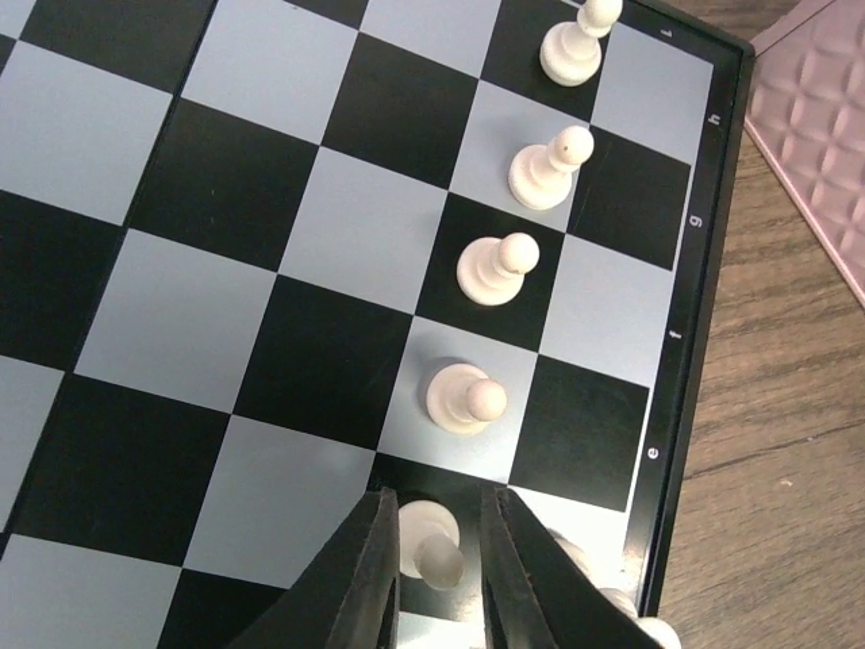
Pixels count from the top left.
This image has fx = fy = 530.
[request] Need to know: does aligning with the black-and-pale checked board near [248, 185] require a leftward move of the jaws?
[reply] Yes.
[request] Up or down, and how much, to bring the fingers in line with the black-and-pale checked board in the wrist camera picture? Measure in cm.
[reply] 5.1 cm up.
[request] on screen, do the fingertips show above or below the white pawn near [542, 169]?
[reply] Below.
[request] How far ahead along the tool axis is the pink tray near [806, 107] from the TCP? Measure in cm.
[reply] 9.4 cm.
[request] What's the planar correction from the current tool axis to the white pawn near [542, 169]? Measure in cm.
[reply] 2.4 cm right, then 5.3 cm up.
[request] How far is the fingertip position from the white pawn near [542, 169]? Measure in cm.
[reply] 8.1 cm.
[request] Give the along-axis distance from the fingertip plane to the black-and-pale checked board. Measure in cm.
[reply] 4.7 cm.
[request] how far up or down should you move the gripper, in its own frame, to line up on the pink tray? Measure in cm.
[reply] 6.6 cm up.
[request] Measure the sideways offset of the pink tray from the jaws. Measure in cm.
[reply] 10.7 cm right.
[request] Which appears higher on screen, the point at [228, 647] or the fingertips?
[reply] The fingertips.
